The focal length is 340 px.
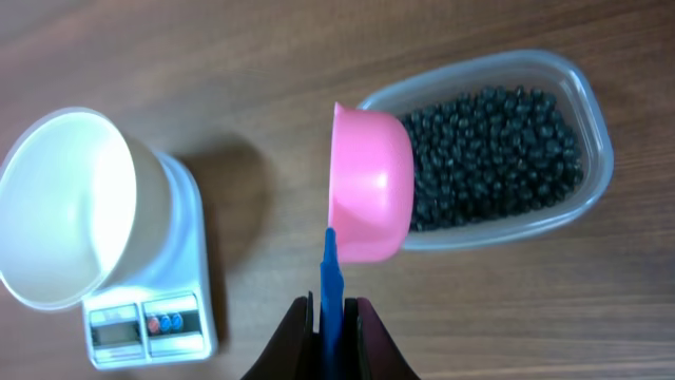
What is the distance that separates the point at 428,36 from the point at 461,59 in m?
0.039

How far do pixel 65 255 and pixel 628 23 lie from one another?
545 millimetres

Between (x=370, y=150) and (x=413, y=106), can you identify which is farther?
(x=413, y=106)

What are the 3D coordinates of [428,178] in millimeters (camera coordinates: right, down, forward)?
(69, -8, 249)

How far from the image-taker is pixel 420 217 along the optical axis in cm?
24.5

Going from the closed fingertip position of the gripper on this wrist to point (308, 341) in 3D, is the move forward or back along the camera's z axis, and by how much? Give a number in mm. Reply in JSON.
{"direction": "back", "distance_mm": 20}

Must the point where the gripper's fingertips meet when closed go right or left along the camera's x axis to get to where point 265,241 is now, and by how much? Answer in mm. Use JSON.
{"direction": "left", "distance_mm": 68}

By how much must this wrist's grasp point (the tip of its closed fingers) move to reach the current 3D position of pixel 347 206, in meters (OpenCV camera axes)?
(0.005, -0.029, 0.032)

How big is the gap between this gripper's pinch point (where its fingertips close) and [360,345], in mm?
28

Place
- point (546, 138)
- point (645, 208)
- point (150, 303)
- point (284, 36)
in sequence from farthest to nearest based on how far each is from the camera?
point (284, 36), point (150, 303), point (645, 208), point (546, 138)

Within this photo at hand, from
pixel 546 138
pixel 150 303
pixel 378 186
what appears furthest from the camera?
pixel 150 303

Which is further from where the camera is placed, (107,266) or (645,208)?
(107,266)

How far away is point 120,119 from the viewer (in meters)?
0.425

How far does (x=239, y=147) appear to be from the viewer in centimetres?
36.4

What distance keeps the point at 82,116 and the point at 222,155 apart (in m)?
0.126

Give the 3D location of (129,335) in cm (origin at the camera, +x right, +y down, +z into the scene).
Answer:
(-20.9, 14.9, 34.5)

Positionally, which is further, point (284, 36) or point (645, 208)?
point (284, 36)

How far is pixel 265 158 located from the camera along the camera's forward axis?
35.2 centimetres

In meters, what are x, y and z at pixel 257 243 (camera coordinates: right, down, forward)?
(-0.076, 0.054, 0.340)

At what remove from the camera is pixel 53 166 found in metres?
0.331

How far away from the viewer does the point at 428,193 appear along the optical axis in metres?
0.247

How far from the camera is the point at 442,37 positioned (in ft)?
1.036

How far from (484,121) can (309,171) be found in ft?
0.534

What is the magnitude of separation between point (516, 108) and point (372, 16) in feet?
0.587

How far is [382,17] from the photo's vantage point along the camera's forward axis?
338mm

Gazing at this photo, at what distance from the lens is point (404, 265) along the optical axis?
294 millimetres

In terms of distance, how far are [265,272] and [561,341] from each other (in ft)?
0.825
